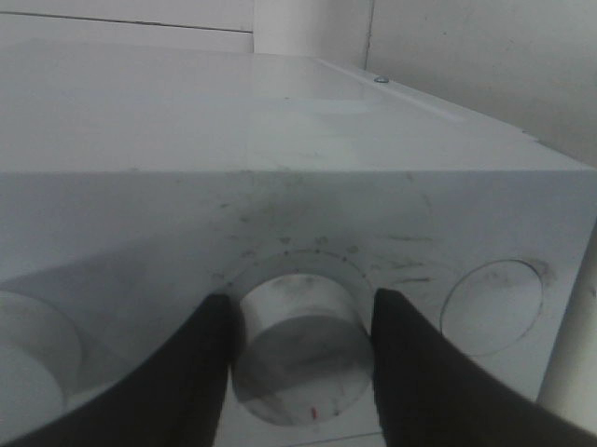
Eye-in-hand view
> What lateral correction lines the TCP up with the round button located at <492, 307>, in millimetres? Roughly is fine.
From here, 60mm to the right.
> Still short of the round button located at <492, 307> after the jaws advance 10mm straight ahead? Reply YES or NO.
YES.
